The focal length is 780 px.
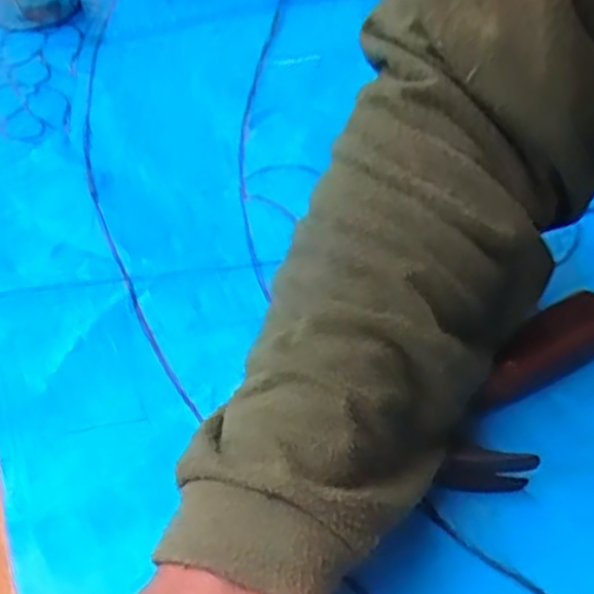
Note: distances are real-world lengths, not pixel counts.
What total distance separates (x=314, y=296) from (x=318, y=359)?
0.03 meters

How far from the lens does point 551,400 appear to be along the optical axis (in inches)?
15.63

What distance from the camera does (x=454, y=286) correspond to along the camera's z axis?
0.31 metres

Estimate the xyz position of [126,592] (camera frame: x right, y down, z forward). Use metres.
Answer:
(-0.066, 0.115, 0.289)

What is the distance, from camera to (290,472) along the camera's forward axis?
0.25m

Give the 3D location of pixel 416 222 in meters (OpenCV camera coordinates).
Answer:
(0.044, -0.027, 0.307)

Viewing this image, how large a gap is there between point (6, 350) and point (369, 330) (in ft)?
0.64

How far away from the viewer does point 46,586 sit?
288 millimetres

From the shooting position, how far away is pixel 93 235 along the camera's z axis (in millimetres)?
437

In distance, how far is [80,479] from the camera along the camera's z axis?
32.6 cm

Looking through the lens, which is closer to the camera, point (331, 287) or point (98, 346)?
point (331, 287)

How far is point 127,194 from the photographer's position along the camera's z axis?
47.5cm

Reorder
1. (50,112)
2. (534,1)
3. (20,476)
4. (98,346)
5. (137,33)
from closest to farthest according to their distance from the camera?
(534,1), (20,476), (98,346), (50,112), (137,33)

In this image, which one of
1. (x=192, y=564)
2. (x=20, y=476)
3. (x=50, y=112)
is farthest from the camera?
(x=50, y=112)

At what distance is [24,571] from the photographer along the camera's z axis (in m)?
0.29

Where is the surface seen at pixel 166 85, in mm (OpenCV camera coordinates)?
(-91, -143, 557)

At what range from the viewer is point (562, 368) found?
0.40 m

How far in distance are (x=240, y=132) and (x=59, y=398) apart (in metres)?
0.24

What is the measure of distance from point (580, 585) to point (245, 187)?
0.29 metres

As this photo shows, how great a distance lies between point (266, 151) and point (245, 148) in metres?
0.01

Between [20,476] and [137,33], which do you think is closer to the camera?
[20,476]

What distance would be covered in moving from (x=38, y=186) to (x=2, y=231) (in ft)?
0.15

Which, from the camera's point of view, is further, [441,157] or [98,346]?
[98,346]
